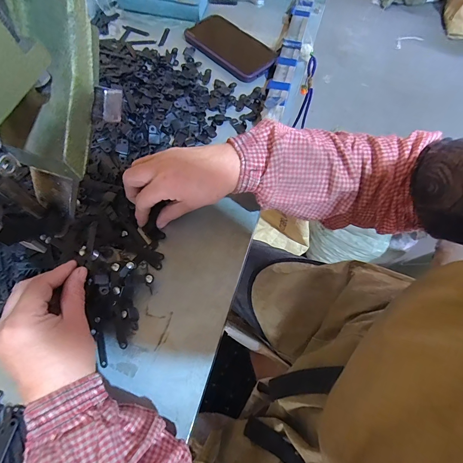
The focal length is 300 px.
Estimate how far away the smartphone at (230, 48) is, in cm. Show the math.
Opposite edges: (195, 24), (266, 71)
Real size parallel to the image plane: about 14.5 cm
Size in the image = sqrt((266 - 195)^2 + (71 - 24)^2) = 85 px
Depth = focal length * real size / size in the image = 300 * 14.5 / 85 = 51.2 cm
